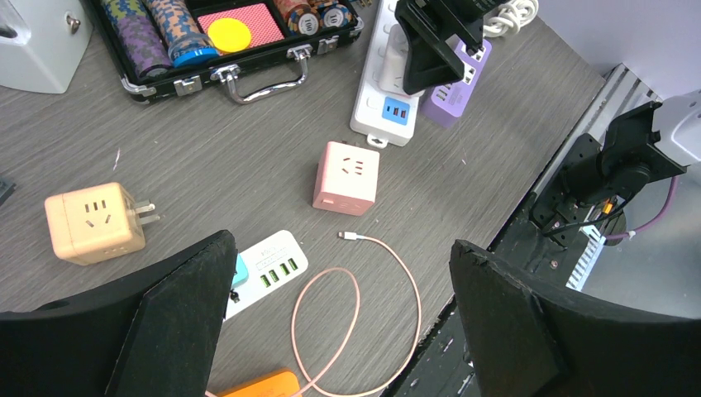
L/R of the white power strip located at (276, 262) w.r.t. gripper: Left
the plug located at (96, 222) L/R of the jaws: Left
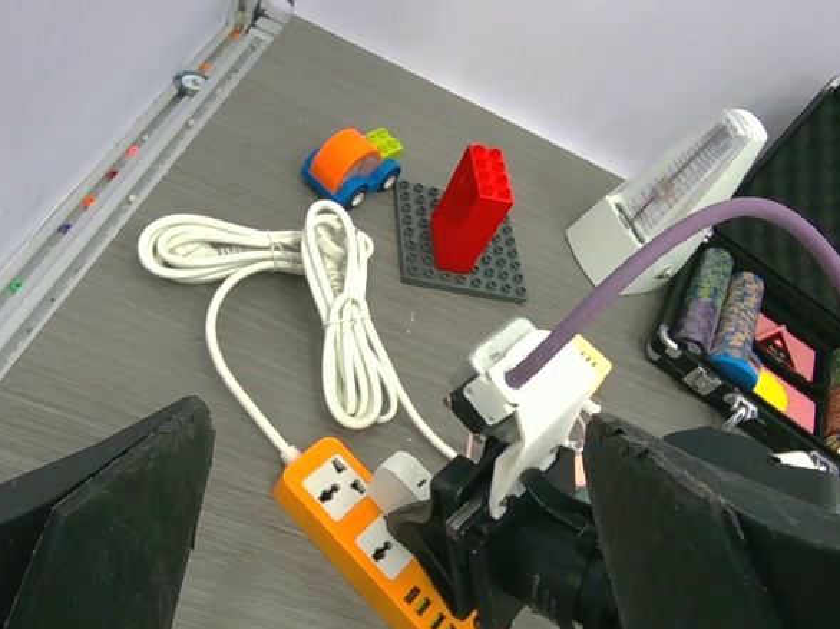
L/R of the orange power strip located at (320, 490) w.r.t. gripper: Left
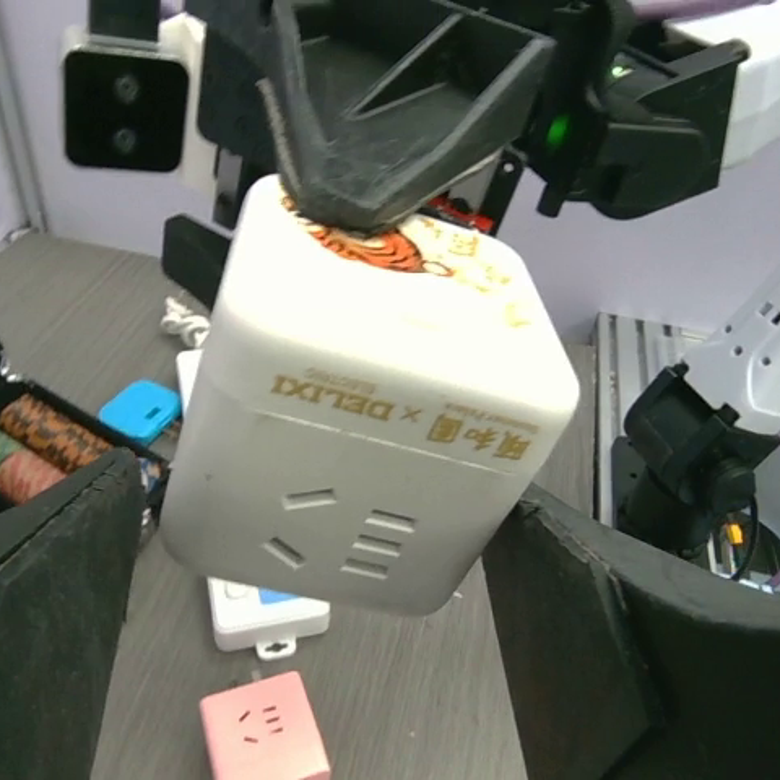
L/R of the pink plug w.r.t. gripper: Left
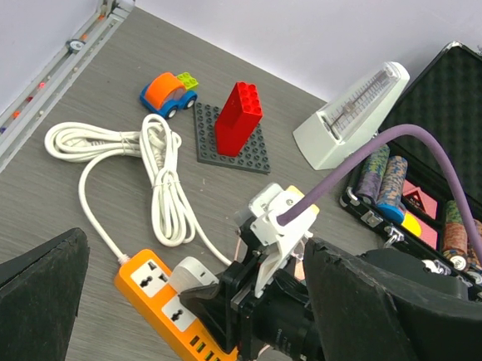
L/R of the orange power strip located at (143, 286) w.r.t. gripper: Left
